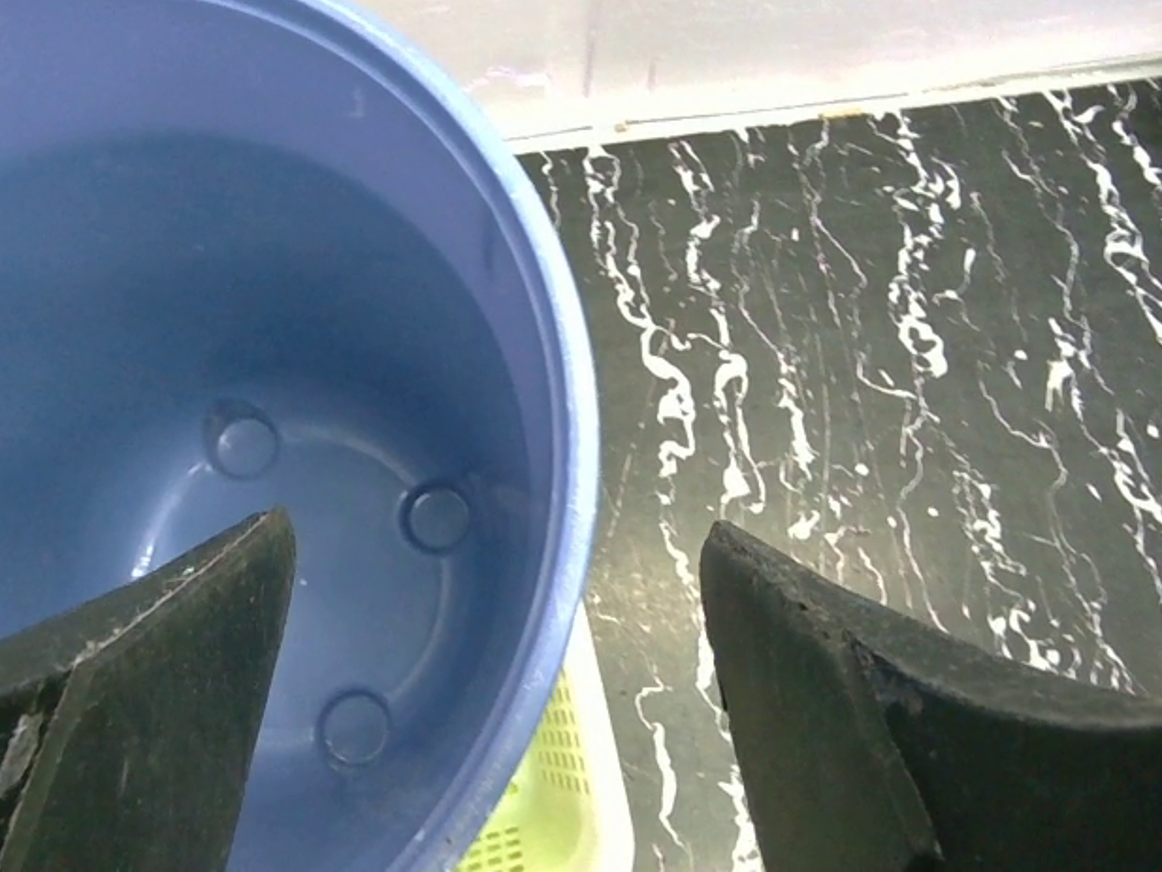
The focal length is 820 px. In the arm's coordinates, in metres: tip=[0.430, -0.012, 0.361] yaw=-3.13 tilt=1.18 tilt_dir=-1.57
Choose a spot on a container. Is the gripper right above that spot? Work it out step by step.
Container: pixel (560, 829)
Going straight down, the gripper lands at: (495, 639)
Gap right in the image ≈ 0.031 m
Gap up in the image ≈ -0.091 m
Image right, in the arm's axes = (cos(yaw), sin(yaw)) = (cos(-3.13), sin(-3.13)) = (-1.000, -0.012)
Image up, in the arm's axes = (-sin(yaw), cos(yaw)) = (0.012, -1.000)
Move = gap right × image right + gap up × image up = 0.031 × (-1.000, -0.012) + (-0.091) × (0.012, -1.000) = (-0.032, 0.091) m
Goal = tip + move = (0.430, -0.012) + (-0.032, 0.091) = (0.398, 0.079) m
Distance to move = √((-0.032)² + 0.091²) = 0.096 m
Lined up (within 0.02 m)? 0.096 ≥ 0.02, so no
